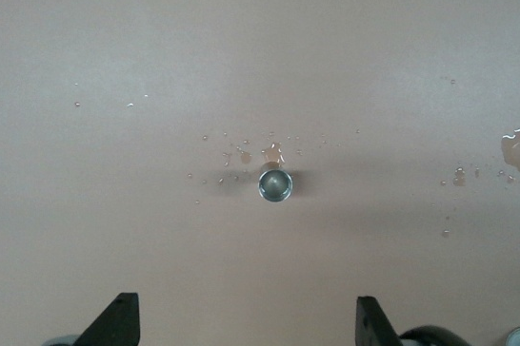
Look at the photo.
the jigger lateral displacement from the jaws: Right 1.6 cm
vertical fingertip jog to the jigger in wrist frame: Up 1.7 cm
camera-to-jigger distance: 52.4 cm
